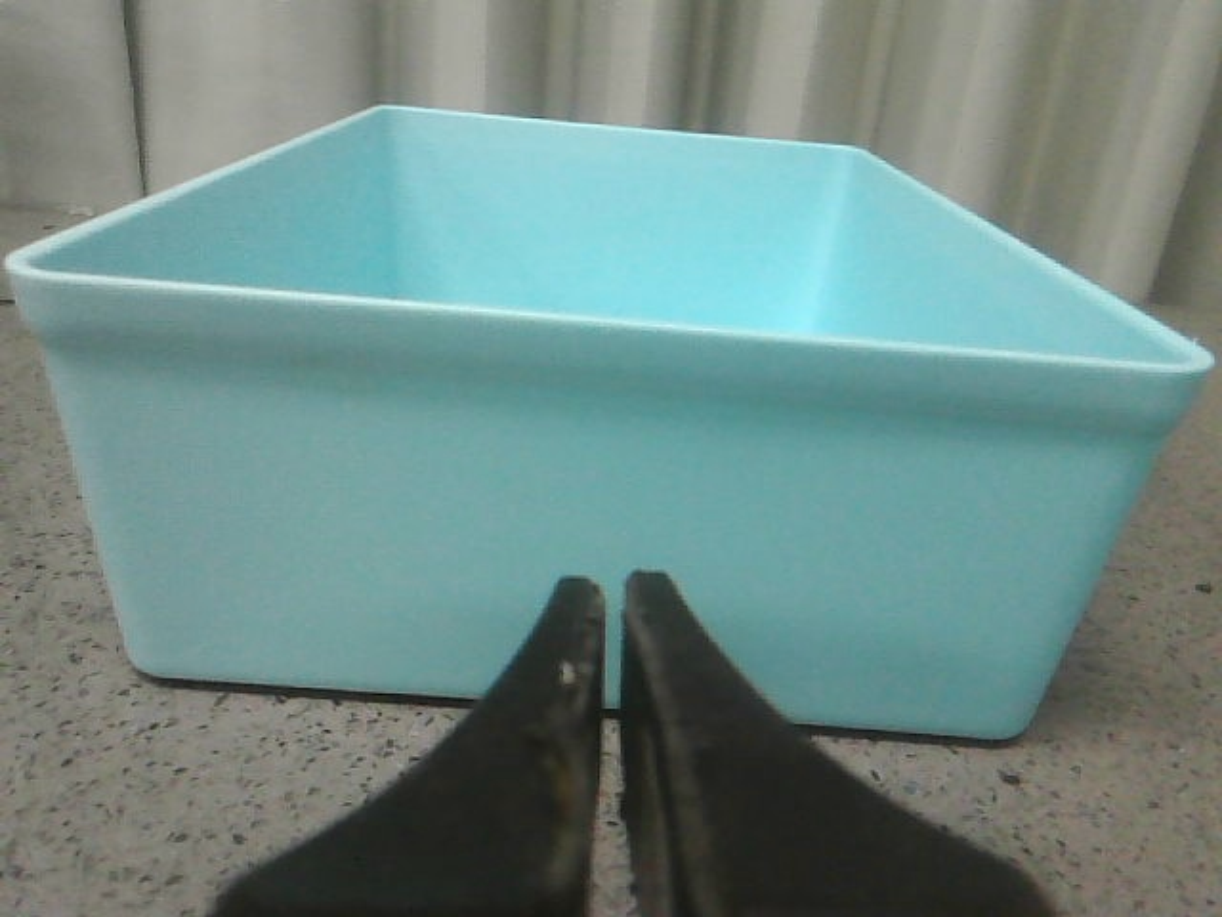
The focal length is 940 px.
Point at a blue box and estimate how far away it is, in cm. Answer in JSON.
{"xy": [592, 459], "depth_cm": 19.3}
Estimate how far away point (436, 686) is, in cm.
22.5
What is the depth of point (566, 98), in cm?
63.5
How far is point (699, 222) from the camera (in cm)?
47.3
